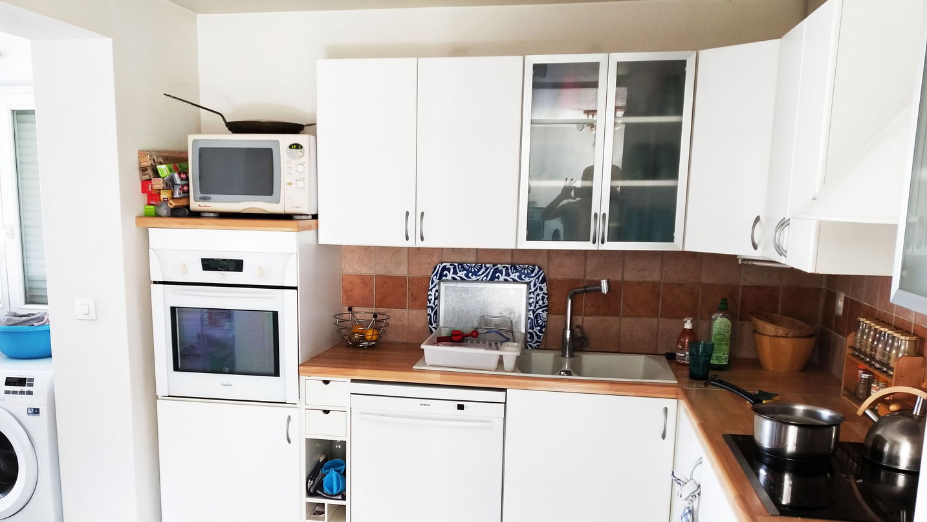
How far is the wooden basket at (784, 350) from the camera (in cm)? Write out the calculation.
Endpoints: (754, 341), (815, 343)
Physical span ~ 24.2 cm
Apparent span = sqrt((815 - 754)**2 + (343 - 341)**2) = 61 px
Focal length ~ 690 px
Depth = focal length * physical span / apparent span = 690 * 24.2 / 61 = 273.7 cm
